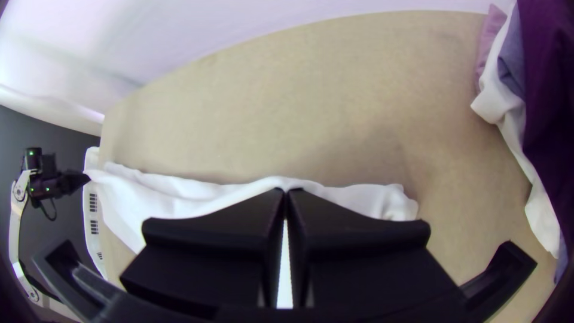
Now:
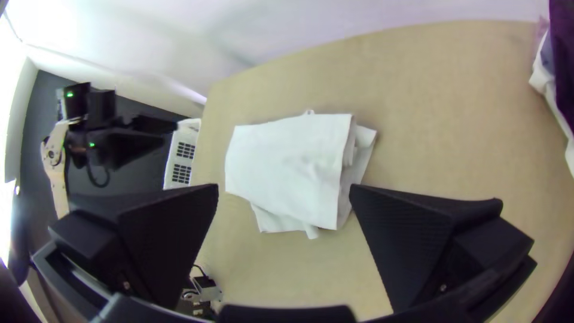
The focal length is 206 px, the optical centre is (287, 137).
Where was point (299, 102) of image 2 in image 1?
[155, 141]
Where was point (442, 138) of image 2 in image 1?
hidden
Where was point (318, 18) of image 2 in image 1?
[185, 32]
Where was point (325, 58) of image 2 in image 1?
[179, 84]
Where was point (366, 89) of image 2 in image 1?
[210, 127]
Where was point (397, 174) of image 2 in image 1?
hidden
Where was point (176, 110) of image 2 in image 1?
[88, 131]
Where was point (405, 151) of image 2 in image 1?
hidden
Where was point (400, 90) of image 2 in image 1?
[248, 128]
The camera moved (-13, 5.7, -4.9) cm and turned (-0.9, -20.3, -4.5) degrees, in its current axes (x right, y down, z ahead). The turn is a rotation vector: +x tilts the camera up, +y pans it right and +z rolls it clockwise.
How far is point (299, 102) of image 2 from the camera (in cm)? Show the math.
Same point in image 1: (155, 141)
Lens distortion: too large to triangulate
Depth ≈ 40.2 cm
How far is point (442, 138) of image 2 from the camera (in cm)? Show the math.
Same point in image 1: hidden, so can't triangulate
Depth ≈ 21.2 cm
